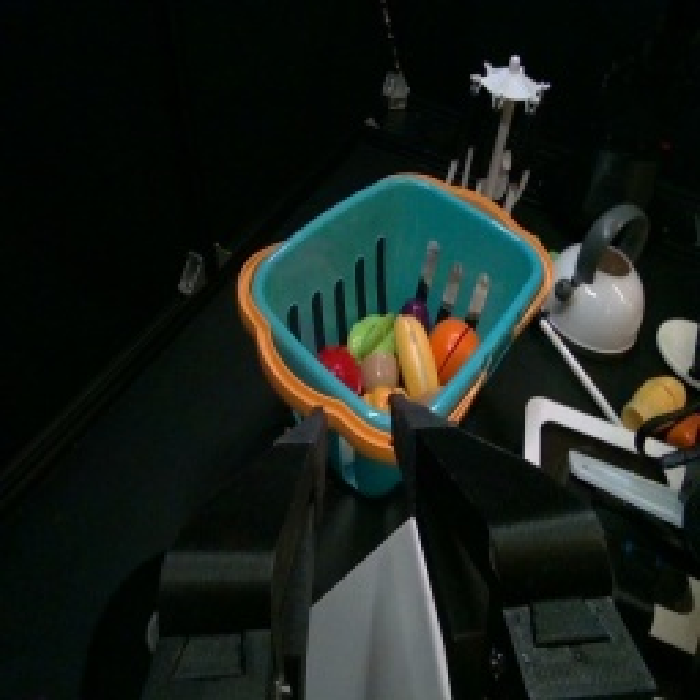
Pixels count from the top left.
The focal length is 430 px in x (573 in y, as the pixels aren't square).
Prompt: Please tell me the depth of the white pot at <594, 285> as seen from the camera.
Response: Around 46.2cm

Prompt: Is the point at <458, 288> at a shallower depth than the point at <313, 157>?
Response: Yes

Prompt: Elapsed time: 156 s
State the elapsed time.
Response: 156 s

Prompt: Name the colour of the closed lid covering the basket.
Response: The basket has no lid; it's open.

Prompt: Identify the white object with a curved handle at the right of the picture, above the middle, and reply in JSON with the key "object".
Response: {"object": "kettle"}

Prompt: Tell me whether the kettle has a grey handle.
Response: Yes, it does.

